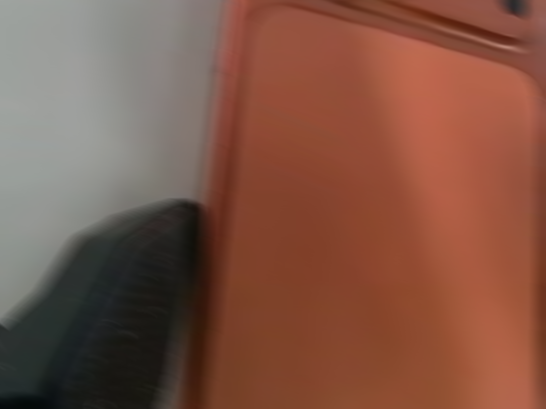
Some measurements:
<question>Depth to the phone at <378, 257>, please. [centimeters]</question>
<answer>10 cm</answer>
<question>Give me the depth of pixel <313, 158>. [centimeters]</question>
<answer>10 cm</answer>
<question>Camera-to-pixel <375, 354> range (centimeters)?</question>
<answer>10 cm</answer>
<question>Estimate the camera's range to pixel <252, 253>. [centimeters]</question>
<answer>9 cm</answer>
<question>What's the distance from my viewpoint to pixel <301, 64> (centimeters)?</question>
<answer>10 cm</answer>
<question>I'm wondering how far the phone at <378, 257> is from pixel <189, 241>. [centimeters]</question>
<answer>3 cm</answer>
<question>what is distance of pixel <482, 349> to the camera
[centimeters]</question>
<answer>11 cm</answer>
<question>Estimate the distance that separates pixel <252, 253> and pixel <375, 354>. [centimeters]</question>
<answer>3 cm</answer>
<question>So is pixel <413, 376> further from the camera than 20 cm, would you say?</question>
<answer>no</answer>
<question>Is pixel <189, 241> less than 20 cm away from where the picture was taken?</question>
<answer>yes</answer>
